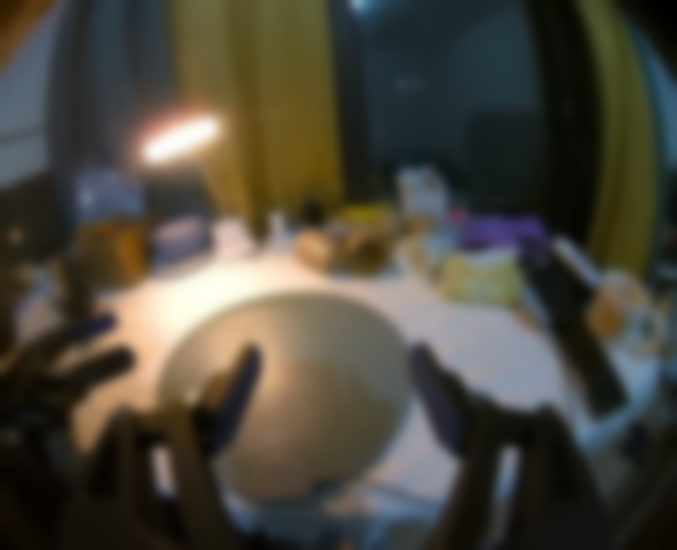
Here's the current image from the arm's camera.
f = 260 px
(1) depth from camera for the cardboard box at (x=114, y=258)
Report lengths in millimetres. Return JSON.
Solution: {"answer_mm": 420}
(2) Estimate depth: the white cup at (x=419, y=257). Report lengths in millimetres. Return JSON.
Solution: {"answer_mm": 413}
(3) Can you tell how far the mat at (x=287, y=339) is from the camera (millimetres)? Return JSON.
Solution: {"answer_mm": 325}
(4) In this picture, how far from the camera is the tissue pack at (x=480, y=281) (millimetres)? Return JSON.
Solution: {"answer_mm": 321}
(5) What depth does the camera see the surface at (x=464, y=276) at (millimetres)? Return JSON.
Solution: {"answer_mm": 330}
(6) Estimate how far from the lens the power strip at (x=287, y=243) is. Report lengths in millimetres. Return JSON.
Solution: {"answer_mm": 567}
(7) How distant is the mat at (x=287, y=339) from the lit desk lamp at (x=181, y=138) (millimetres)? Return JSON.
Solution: {"answer_mm": 399}
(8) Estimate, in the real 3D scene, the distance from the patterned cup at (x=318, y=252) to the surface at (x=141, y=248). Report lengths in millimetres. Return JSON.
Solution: {"answer_mm": 443}
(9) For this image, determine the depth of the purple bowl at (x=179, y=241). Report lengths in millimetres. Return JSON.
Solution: {"answer_mm": 495}
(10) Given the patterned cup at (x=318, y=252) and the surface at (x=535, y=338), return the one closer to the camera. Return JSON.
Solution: {"answer": "surface at (x=535, y=338)"}
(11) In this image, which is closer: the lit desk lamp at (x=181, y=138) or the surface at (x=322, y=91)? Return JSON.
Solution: {"answer": "lit desk lamp at (x=181, y=138)"}
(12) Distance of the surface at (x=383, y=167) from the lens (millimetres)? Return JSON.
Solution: {"answer_mm": 639}
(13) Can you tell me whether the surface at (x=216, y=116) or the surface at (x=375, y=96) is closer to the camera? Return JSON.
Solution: {"answer": "surface at (x=216, y=116)"}
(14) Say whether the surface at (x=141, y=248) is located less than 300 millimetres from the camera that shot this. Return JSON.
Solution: {"answer": false}
